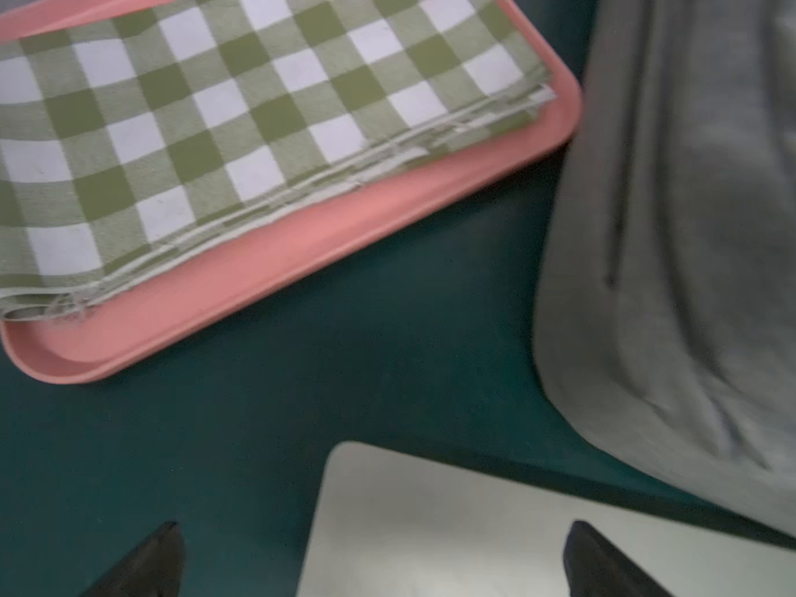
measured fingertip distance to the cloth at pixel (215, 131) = 204 mm
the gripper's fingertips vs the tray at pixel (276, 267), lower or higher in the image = lower
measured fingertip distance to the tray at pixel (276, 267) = 131 mm
